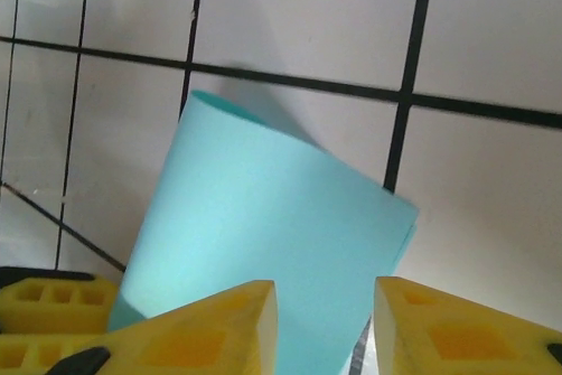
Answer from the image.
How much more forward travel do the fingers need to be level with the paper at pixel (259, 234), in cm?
5.0
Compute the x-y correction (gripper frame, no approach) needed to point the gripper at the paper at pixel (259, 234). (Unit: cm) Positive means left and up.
[+2.1, -2.2]
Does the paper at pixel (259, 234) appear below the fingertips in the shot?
no
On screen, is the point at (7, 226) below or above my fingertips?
above
